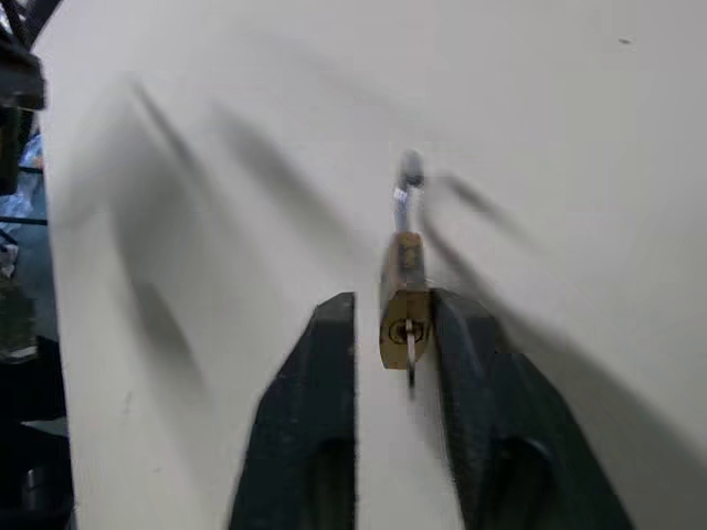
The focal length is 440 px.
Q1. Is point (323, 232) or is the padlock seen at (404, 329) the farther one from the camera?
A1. Point (323, 232) is more distant.

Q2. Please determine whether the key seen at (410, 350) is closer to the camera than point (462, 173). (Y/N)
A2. Y

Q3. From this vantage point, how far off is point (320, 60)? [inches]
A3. Close to 7 inches.

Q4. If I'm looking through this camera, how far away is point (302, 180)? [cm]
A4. 16 centimetres or so.

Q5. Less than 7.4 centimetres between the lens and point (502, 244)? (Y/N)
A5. N

